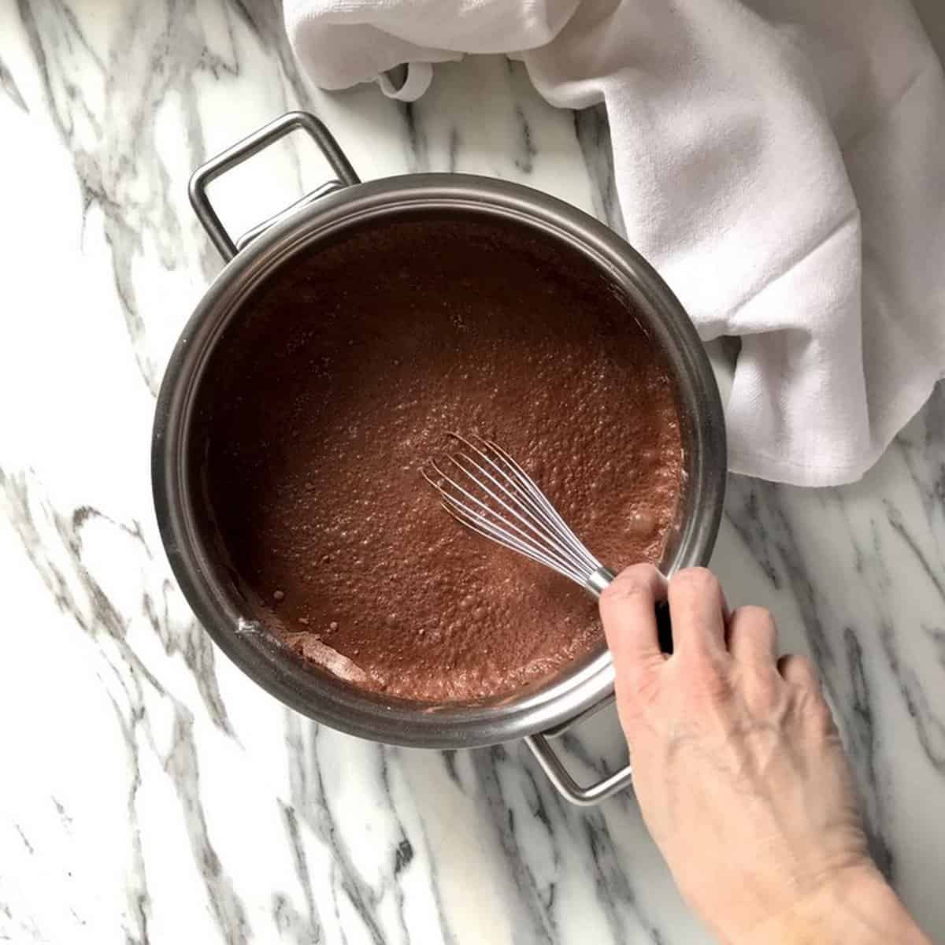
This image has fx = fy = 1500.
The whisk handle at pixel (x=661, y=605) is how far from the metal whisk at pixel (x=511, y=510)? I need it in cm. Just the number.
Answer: 8.8
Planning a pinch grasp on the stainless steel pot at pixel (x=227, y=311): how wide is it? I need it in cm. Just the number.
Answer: 23.8
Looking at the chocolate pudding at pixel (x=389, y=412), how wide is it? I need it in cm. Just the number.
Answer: 21.8
